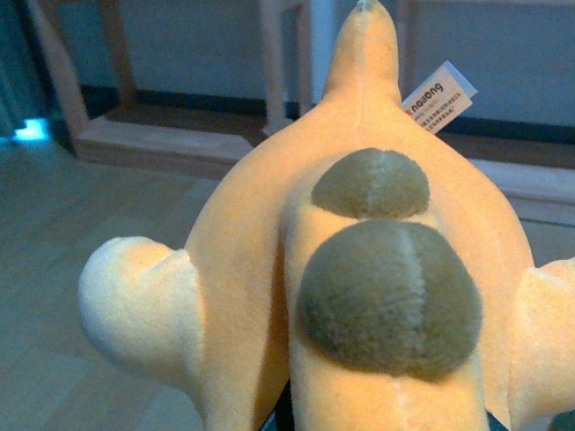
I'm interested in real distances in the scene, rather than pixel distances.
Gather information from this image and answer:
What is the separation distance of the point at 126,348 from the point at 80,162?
1345mm

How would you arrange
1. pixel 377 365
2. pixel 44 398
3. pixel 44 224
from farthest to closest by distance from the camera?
pixel 44 224 → pixel 44 398 → pixel 377 365

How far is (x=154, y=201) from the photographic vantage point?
1156 mm

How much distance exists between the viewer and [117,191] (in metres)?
1.206

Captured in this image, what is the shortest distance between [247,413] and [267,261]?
3.6 centimetres

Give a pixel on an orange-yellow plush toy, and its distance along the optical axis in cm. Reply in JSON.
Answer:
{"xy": [354, 269], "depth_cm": 6.2}

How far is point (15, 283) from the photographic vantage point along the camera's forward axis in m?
0.938

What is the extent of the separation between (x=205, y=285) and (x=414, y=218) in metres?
0.071

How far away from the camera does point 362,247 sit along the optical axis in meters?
0.064

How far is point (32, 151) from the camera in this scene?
4.657 feet

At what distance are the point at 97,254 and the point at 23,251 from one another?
99.4cm

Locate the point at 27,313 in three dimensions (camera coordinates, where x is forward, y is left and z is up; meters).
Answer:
(0.874, 0.474, -0.179)

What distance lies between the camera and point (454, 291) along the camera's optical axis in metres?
0.062

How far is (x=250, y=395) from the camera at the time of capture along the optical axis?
112 mm

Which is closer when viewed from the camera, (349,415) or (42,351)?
(349,415)

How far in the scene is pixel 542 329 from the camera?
0.126 metres

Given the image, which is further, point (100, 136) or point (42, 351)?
point (100, 136)

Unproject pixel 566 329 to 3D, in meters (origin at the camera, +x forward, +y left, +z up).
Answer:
(0.126, -0.079, -0.033)
